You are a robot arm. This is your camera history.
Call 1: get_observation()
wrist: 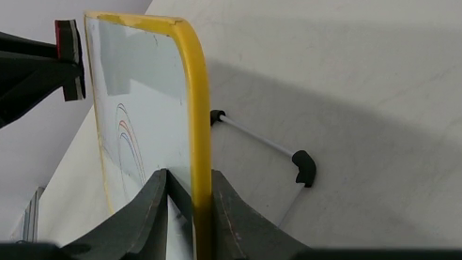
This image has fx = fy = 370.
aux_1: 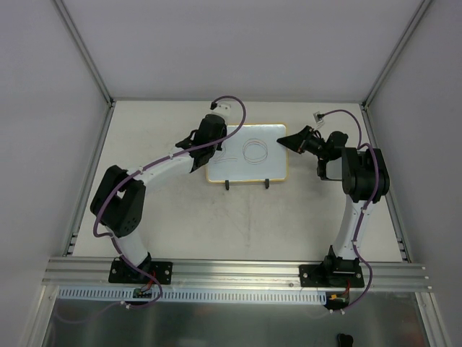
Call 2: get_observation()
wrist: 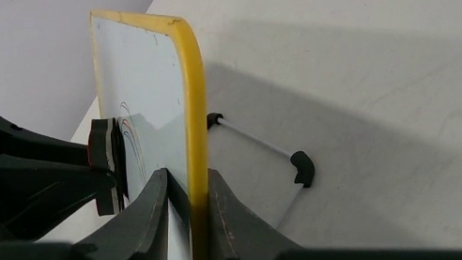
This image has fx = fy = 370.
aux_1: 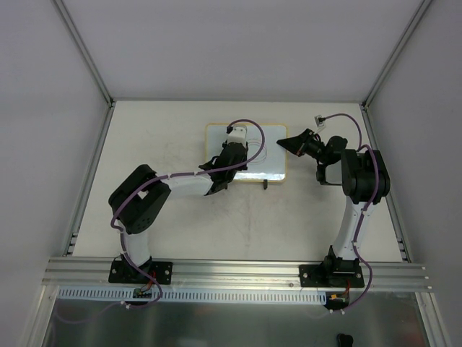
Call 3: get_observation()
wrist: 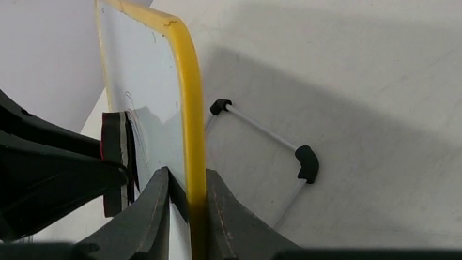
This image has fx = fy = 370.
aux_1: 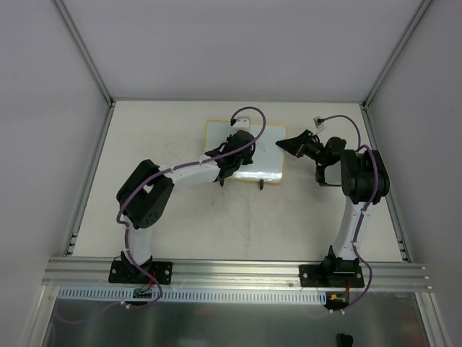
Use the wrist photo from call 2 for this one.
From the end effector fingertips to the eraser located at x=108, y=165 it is 12 cm.
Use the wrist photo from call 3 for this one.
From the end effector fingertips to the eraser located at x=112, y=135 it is 11 cm.
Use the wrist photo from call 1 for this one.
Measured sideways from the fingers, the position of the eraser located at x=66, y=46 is 11 cm left.
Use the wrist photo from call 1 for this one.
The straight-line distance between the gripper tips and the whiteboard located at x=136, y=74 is 6 cm.
